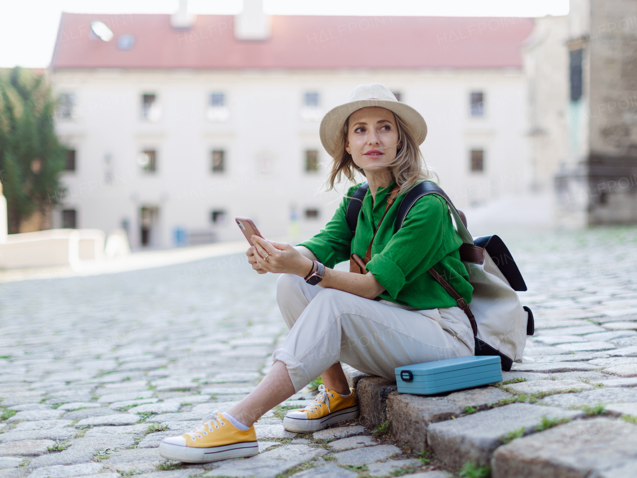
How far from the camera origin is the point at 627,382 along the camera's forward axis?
2.49 metres

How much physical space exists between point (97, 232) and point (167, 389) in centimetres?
1977

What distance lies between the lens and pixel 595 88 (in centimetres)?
1471

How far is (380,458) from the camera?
2.24 metres

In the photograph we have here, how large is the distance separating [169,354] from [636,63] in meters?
14.4

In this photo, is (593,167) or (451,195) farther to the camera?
(451,195)

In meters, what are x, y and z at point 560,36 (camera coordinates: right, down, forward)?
(9.34, -7.81, 23.96)

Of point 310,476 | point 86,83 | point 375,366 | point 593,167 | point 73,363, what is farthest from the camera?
point 86,83

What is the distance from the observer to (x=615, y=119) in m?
14.8

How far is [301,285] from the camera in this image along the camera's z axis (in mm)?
2679

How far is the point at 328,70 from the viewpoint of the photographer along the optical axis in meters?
32.4

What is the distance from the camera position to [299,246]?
296cm

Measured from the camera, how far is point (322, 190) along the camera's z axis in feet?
9.89

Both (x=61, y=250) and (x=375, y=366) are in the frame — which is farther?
(x=61, y=250)

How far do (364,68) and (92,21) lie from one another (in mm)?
15667

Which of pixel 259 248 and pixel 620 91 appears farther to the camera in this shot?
pixel 620 91

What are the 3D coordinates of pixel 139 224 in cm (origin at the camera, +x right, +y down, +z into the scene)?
(-943, -74, 3215)

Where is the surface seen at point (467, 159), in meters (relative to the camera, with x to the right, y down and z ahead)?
(8.03, -4.27, 33.21)

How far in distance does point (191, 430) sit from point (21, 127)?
29.9m

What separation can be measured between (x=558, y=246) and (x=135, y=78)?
26579 mm

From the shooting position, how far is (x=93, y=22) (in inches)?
1346

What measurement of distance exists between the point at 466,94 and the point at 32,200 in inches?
904

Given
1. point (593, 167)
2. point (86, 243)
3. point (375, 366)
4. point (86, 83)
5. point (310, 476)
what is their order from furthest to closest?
point (86, 83) → point (86, 243) → point (593, 167) → point (375, 366) → point (310, 476)
